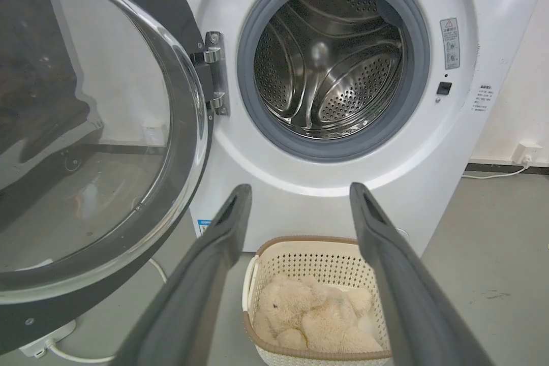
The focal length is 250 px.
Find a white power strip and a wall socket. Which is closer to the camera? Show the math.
White power strip: pixel (38, 349), depth ≈ 46.0 cm
Wall socket: pixel (529, 149), depth ≈ 106.3 cm
Compare the depths: 46.0 < 106.3
Closer: white power strip
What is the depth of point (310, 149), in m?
0.526
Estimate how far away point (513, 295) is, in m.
0.637
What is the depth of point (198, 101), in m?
0.279
